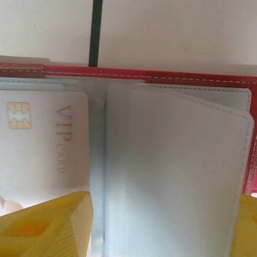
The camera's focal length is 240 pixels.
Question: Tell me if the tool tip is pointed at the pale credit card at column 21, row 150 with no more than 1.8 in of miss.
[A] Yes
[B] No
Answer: [B]

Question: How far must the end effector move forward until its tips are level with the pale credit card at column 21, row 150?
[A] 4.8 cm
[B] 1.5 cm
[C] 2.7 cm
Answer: [B]

